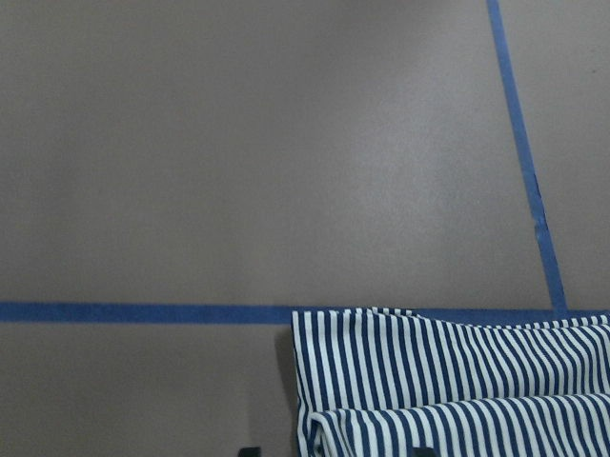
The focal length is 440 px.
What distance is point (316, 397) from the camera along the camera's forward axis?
216 mm

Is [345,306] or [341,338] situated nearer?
[341,338]

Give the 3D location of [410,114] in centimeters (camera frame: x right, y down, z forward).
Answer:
(7.2, -8.0, 30.4)

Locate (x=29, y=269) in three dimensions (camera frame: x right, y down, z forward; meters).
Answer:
(-0.148, 0.021, 0.237)

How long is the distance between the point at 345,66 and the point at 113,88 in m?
0.16

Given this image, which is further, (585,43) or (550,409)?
(585,43)

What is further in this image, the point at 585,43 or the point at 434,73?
the point at 585,43

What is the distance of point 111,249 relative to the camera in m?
0.25

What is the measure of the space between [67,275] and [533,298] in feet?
0.87

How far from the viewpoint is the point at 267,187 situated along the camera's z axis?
27.1 centimetres

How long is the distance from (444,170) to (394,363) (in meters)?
0.13

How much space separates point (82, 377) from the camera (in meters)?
0.22

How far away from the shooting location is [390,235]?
269mm

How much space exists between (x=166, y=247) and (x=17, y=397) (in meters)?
0.10

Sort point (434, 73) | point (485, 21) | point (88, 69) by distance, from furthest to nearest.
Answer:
point (485, 21) → point (434, 73) → point (88, 69)

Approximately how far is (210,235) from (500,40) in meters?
0.27

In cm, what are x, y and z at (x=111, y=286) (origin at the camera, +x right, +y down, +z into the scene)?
(-10.4, 3.0, 23.9)

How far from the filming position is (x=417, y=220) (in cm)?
27.5

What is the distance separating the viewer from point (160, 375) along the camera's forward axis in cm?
22.5

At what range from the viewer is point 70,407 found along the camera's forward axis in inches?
8.46

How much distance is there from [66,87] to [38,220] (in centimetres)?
9.2

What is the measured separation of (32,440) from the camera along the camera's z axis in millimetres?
208

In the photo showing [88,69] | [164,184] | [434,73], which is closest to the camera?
[164,184]
